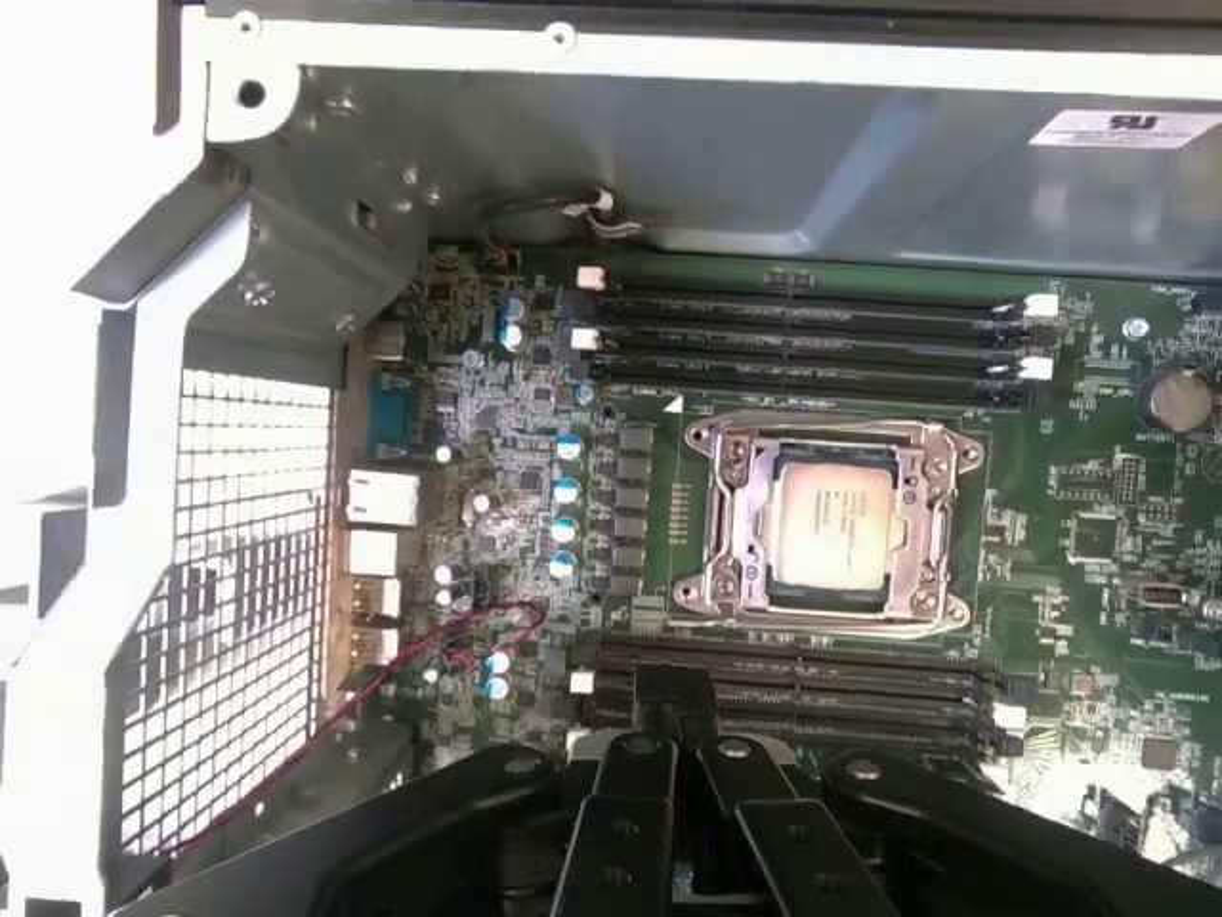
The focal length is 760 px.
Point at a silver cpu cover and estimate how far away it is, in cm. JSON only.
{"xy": [829, 516], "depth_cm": 25.4}
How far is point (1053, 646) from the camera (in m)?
0.26
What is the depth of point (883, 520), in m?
0.25
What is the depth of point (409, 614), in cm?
26.7
